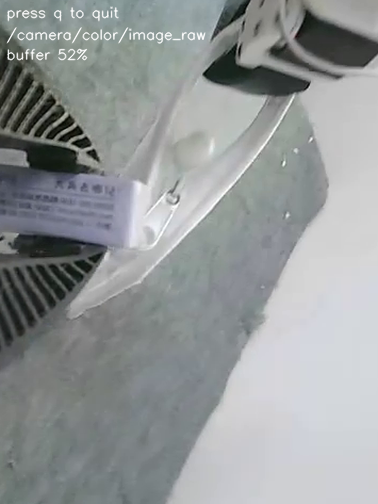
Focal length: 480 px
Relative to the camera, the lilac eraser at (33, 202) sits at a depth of 11.8cm.
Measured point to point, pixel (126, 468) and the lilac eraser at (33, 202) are 34.3cm apart.
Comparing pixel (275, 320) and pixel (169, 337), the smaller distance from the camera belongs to pixel (169, 337).
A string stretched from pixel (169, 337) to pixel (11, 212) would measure 33.0cm.
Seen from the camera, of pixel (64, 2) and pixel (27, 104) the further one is pixel (64, 2).
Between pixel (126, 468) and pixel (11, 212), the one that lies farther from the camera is pixel (126, 468).
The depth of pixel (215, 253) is 48.6cm.
